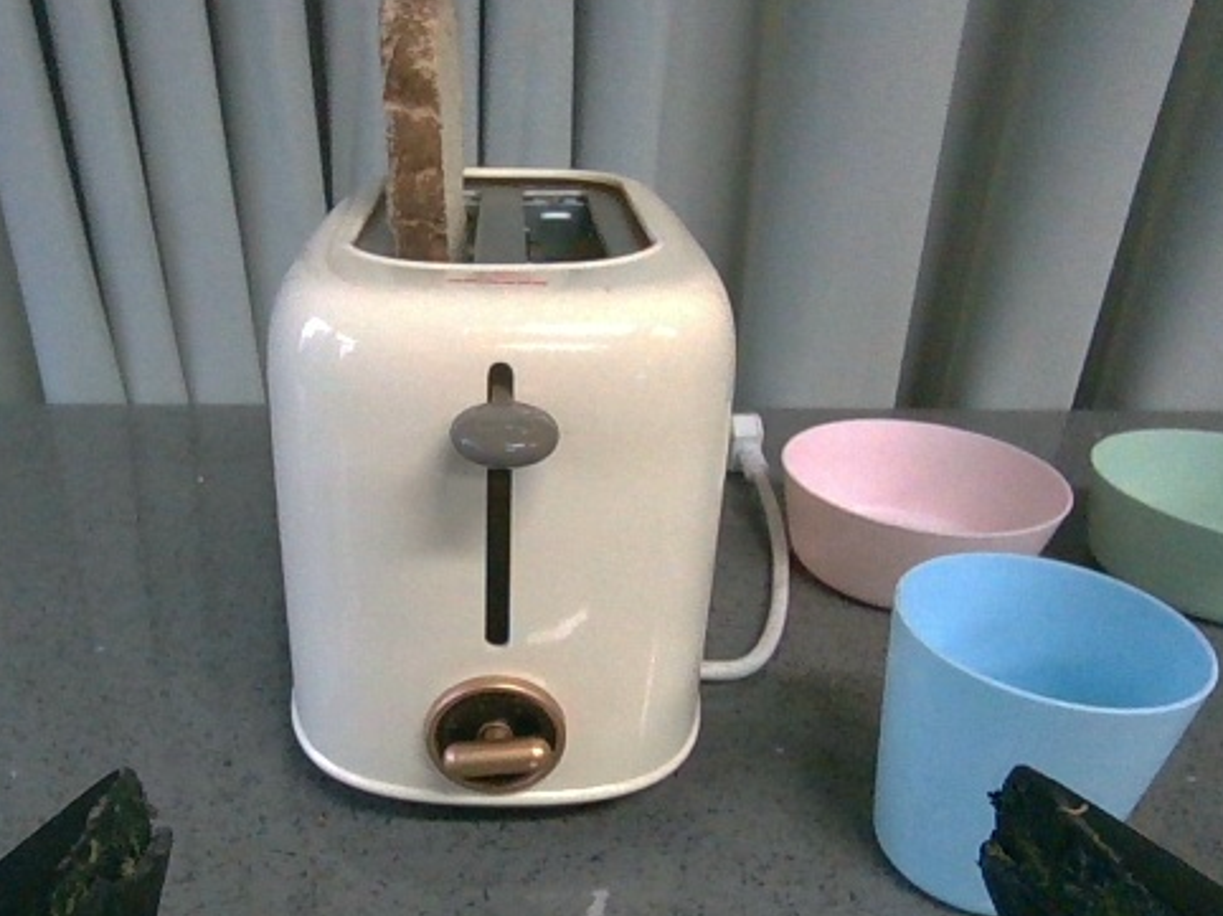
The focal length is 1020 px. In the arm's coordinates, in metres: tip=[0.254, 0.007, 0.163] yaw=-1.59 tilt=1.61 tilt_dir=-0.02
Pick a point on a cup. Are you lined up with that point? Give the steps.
Cup: at (1054, 668)
Spot straight below the gripper: below the picture
Gap right in the picture ~ 0.169 m
Gap up in the picture ~ 0.168 m
Picture right, in the arm's axes = (cos(yaw), sin(yaw)) = (cos(-1.59), sin(-1.59)) = (-0.019, -1.000)
Picture up, in the arm's axes = (-sin(yaw), cos(yaw)) = (1.000, -0.019)
Move = gap right * picture right + gap up * picture up = 0.169 * (-0.019, -1.000) + 0.168 * (1.000, -0.019) = (0.165, -0.172) m
New position = tip + move = (0.254, 0.007) + (0.165, -0.172) = (0.419, -0.165) m
Length of the move = sqrt(0.165**2 + (-0.172)**2) = 0.238 m
Lined up (within 0.02 m)? 0.238 >= 0.02, so no
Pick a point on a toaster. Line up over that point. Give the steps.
Toaster: at (501, 422)
Spot straight below the gripper: below the picture
Gap right in the picture ~ 0.001 m
Gap up in the picture ~ 0.130 m
Picture right, in the arm's axes = (cos(yaw), sin(yaw)) = (cos(-1.59), sin(-1.59)) = (-0.019, -1.000)
Picture up, in the arm's axes = (-sin(yaw), cos(yaw)) = (1.000, -0.019)
Move = gap right * picture right + gap up * picture up = 0.001 * (-0.019, -1.000) + 0.130 * (1.000, -0.019) = (0.130, -0.003) m
New position = tip + move = (0.254, 0.007) + (0.130, -0.003) = (0.384, 0.004) m
Length of the move = sqrt(0.130**2 + (-0.003)**2) = 0.130 m
Lined up to begin with (within 0.02 m)? 0.130 >= 0.02, so no
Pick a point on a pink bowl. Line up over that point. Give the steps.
Pink bowl: at (884, 493)
Spot straight below the gripper: below the picture
Gap right in the picture ~ 0.201 m
Gap up in the picture ~ 0.371 m
Picture right, in the arm's axes = (cos(yaw), sin(yaw)) = (cos(-1.59), sin(-1.59)) = (-0.019, -1.000)
Picture up, in the arm's axes = (-sin(yaw), cos(yaw)) = (1.000, -0.019)
Move = gap right * picture right + gap up * picture up = 0.201 * (-0.019, -1.000) + 0.371 * (1.000, -0.019) = (0.367, -0.208) m
New position = tip + move = (0.254, 0.007) + (0.367, -0.208) = (0.621, -0.201) m
Length of the move = sqrt(0.367**2 + (-0.208)**2) = 0.422 m
Lined up to begin with (within 0.02 m)? 0.422 >= 0.02, so no
